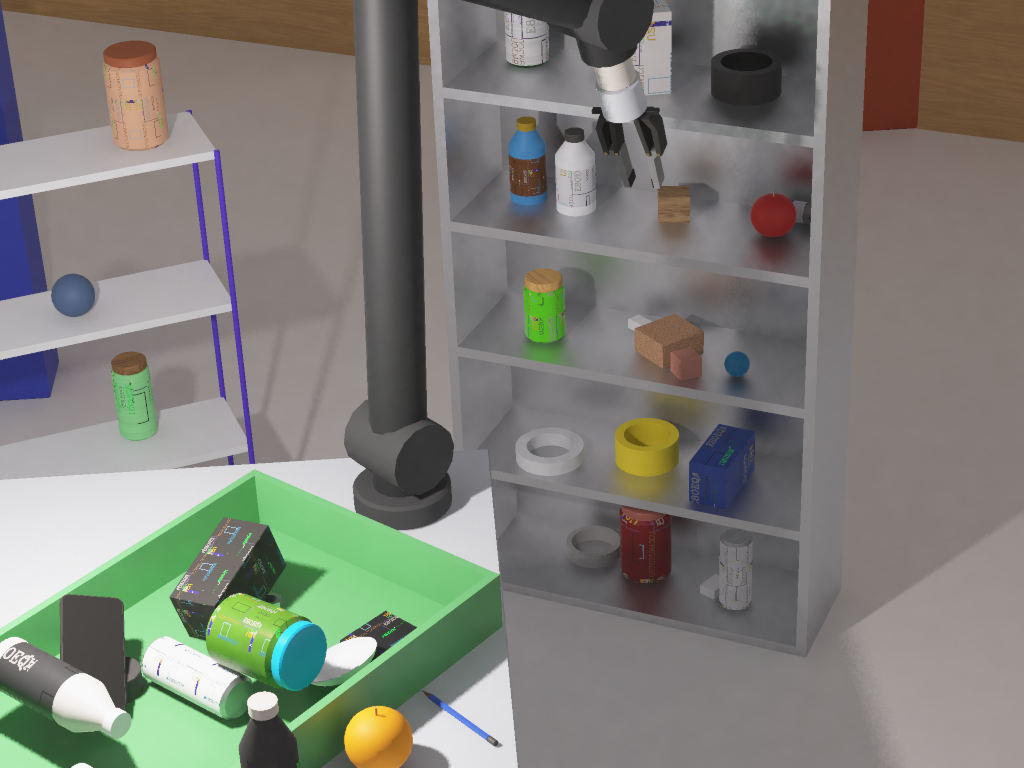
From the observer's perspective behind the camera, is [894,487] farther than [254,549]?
Yes

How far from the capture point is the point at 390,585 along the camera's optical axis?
2667 mm

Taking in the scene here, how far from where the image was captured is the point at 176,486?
288.5cm

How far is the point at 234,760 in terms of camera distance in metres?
2.391

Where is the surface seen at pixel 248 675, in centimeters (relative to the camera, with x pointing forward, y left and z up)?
(242.0, 29.2, -32.3)

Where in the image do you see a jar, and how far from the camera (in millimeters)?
[266, 642], 2380 millimeters

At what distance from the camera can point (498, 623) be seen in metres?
2.582

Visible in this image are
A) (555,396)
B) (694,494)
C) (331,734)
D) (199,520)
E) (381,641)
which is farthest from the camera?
(555,396)

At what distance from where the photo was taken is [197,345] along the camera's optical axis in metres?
4.506

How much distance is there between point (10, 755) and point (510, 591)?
1411mm

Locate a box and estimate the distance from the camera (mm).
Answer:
(227, 572), 2549 mm

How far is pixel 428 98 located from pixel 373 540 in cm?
308.0

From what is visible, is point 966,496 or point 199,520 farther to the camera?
point 966,496

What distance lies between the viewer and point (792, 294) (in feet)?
11.305

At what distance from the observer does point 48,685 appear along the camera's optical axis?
236.2 centimetres

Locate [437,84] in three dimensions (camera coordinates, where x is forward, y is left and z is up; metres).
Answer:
(3.283, 0.112, 0.450)

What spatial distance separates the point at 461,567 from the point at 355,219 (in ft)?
8.237

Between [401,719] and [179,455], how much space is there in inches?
52.89

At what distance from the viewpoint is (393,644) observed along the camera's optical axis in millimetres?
2528
